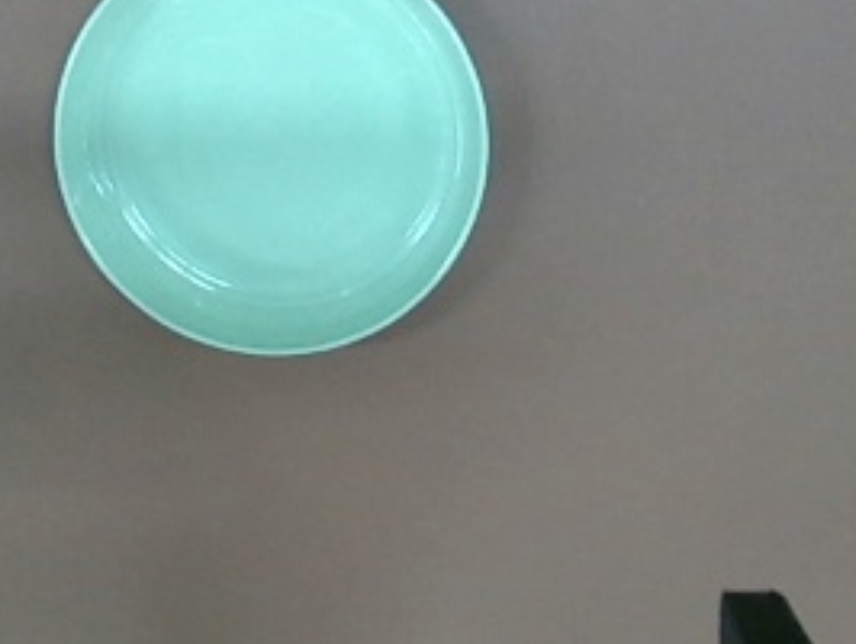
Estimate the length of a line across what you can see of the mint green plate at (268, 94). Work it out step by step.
Real size ~ 19.7 cm
Opposite edges: (56, 140), (487, 140)
Size in pixels = 487 - 56 = 431 px
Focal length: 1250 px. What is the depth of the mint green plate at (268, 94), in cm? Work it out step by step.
Distance = focal length * real size / size in pixels = 1250 * 19.7 / 431 = 57.1 cm
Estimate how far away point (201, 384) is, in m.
0.613
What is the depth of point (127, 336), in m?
0.610
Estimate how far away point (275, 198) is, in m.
0.592
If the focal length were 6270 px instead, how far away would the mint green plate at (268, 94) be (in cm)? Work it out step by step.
Distance = focal length * real size / size in pixels = 6270 * 19.7 / 431 = 286.6 cm
